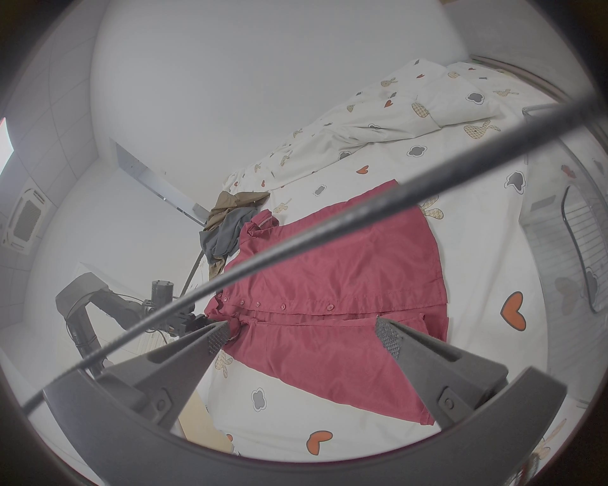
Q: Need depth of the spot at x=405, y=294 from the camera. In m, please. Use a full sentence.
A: Measured from the camera, the spot at x=405, y=294 is 0.181 meters away.
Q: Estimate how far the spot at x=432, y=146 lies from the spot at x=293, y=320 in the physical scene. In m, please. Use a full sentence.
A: From the spot at x=293, y=320 to the spot at x=432, y=146 it is 0.459 meters.
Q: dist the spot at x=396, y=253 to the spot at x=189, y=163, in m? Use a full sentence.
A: A straight line from the spot at x=396, y=253 to the spot at x=189, y=163 would be 2.007 meters long.
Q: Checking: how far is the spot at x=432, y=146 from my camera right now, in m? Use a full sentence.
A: The spot at x=432, y=146 appears at a camera distance of 0.266 meters.
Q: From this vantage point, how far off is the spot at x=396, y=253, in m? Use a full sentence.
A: From the lens, the spot at x=396, y=253 is about 0.214 meters away.
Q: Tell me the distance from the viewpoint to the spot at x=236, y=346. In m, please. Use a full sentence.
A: Measured from the camera, the spot at x=236, y=346 is 0.331 meters away.
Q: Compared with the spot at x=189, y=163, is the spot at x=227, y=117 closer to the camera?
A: Yep
